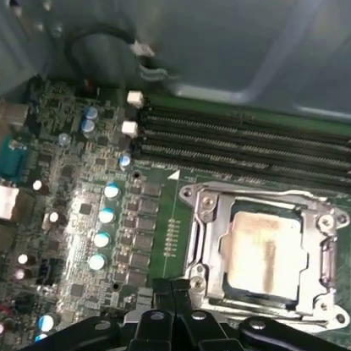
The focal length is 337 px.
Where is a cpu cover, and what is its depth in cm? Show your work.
Location: (205, 240)
Opposite edges: (188, 250), (334, 264)
Apparent size = √((334 − 188)² + (264 − 250)²) = 147 px
Real size ≈ 8.3 cm
Depth = focal length × real size / apparent size = 337 × 8.3 / 147 = 19.0 cm
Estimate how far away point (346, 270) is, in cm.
19.3
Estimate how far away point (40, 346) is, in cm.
9.2
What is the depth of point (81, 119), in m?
0.217
